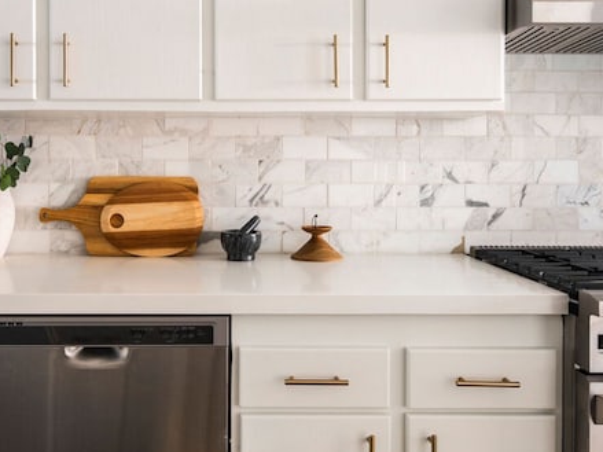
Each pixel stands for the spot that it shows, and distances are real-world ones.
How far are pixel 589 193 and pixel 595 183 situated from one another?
37mm

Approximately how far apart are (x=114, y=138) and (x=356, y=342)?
3.73 feet

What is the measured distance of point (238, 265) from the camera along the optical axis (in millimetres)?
2043

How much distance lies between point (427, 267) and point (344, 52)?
67cm

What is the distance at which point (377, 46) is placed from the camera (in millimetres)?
1964

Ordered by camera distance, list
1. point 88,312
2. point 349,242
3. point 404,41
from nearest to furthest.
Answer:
point 88,312 → point 404,41 → point 349,242

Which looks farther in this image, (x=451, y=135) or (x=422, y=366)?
(x=451, y=135)

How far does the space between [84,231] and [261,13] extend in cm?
92

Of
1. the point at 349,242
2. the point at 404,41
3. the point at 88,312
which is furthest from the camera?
the point at 349,242

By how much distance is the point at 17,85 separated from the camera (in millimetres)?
1894

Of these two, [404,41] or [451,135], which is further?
[451,135]

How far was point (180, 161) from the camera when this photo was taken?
226cm

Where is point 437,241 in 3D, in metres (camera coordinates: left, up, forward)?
(-0.46, -0.05, 2.35)

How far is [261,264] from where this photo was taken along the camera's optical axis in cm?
208

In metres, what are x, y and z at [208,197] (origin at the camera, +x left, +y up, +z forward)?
(0.31, 0.10, 2.27)

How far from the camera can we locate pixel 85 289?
1.60 m

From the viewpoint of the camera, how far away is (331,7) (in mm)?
1949

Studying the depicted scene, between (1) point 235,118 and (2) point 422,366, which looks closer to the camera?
(2) point 422,366

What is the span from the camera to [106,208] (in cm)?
218

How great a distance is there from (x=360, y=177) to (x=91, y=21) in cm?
100

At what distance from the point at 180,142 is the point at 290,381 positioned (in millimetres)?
1011

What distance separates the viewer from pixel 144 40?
6.26ft

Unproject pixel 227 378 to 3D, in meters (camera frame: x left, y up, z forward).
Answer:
(0.17, -0.36, 1.58)
